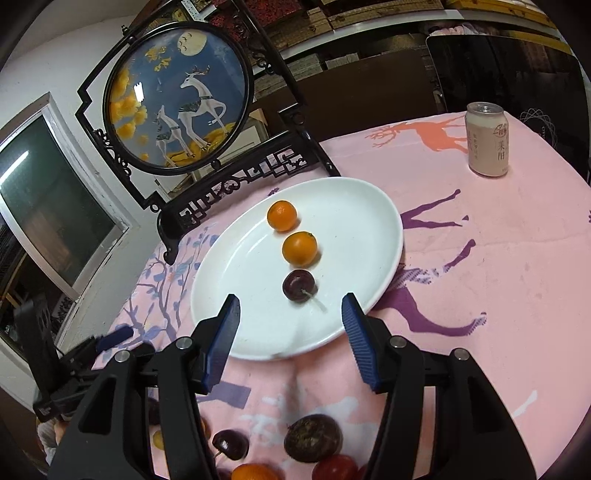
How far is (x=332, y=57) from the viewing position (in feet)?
2.604

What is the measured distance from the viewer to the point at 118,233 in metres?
1.095

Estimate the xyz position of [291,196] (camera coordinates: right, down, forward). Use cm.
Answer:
(-0.2, -6.7, 33.6)

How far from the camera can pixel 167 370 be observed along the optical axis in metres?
0.060

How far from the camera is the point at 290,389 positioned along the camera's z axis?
16.3 centimetres

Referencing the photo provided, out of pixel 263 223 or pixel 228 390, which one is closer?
pixel 228 390

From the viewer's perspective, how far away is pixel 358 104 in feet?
2.826

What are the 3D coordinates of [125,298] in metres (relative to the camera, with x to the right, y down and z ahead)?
(-0.959, 0.328, 1.015)

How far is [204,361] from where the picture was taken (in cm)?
7.1

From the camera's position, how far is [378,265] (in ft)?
0.647

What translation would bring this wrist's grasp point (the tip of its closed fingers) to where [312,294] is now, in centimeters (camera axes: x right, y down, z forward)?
(1.9, 1.5, 9.0)

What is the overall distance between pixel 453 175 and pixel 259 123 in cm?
101.8

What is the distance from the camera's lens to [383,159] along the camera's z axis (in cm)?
34.0

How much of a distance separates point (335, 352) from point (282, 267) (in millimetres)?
123

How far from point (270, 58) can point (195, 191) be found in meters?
0.294

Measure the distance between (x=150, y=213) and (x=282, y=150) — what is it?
116.0cm

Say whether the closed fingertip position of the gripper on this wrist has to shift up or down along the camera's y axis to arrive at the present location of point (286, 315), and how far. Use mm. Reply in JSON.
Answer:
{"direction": "down", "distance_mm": 36}

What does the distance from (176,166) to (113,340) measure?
0.328 meters

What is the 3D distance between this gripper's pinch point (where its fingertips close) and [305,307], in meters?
0.088

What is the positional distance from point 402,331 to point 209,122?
0.420 meters

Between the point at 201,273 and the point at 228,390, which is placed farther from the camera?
the point at 201,273

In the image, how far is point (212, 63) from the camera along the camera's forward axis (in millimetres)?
286

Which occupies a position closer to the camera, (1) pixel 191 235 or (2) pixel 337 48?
(1) pixel 191 235

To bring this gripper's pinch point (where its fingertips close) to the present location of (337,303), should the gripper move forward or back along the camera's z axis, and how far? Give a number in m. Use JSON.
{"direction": "forward", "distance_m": 0.068}

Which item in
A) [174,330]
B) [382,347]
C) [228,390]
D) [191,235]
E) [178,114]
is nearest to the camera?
[382,347]

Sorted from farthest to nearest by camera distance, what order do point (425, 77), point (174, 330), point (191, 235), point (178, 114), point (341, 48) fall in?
point (341, 48) → point (425, 77) → point (191, 235) → point (178, 114) → point (174, 330)

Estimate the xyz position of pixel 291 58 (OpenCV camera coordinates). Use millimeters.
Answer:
(-2, -865, 824)
